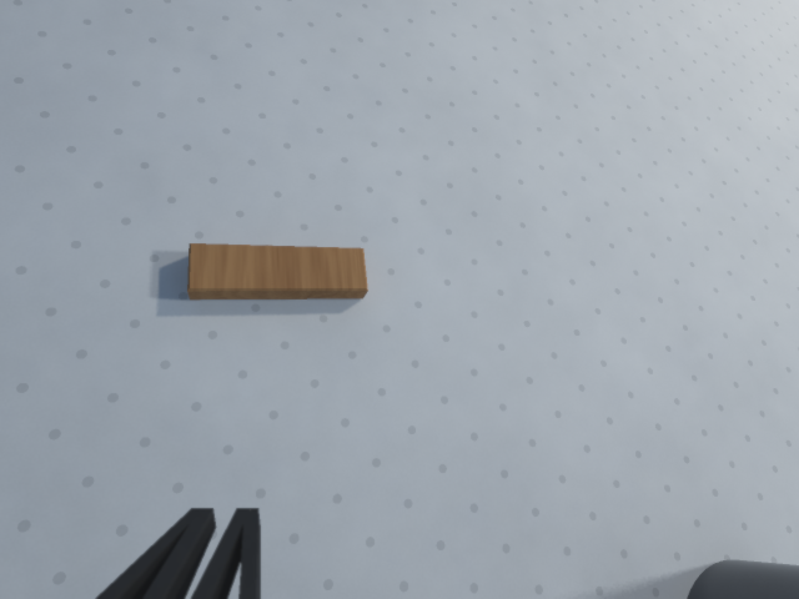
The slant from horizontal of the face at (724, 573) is 88 degrees.
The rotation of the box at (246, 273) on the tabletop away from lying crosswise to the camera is 7 degrees.
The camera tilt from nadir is 27 degrees.
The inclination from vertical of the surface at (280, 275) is 90 degrees.
